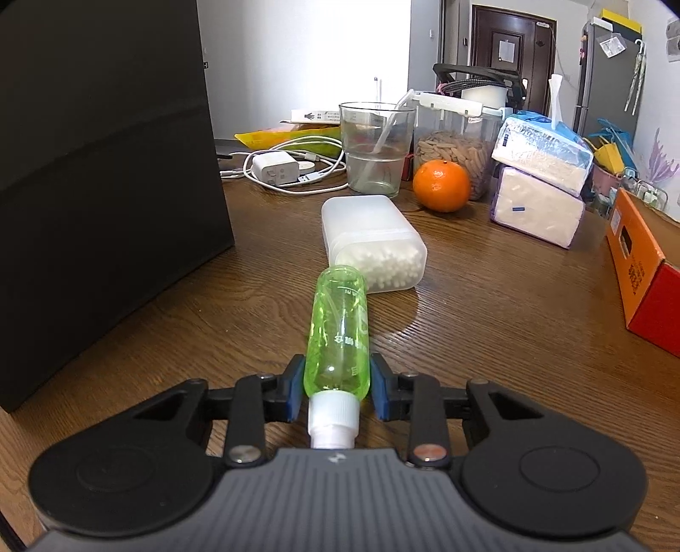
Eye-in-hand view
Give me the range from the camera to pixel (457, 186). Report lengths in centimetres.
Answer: 30.4 centimetres
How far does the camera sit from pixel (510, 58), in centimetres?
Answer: 295.4 centimetres
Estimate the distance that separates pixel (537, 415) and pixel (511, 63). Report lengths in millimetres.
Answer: 4722 millimetres
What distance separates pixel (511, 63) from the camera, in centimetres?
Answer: 299.0 centimetres
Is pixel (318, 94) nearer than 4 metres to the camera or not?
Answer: yes
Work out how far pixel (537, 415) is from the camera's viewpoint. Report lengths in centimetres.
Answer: 7.0 centimetres
